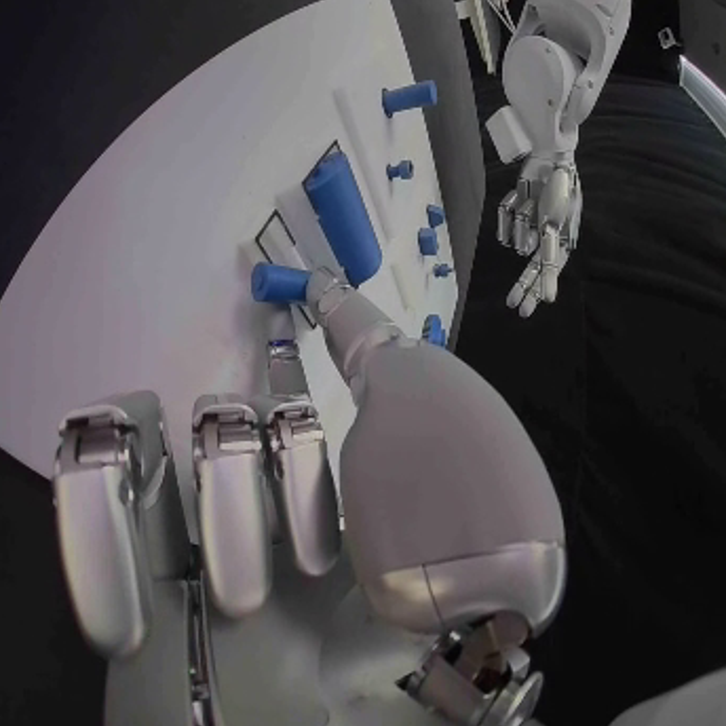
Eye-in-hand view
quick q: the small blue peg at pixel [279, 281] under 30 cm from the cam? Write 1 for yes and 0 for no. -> 1
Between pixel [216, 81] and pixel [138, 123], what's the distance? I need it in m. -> approx 0.042 m
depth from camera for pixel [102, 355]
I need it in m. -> Its depth is about 0.078 m.
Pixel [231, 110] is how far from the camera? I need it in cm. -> Pixel [231, 110] sits about 10.6 cm away.
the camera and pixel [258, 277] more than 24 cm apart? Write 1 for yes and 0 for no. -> 0
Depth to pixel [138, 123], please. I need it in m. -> Close to 0.074 m.
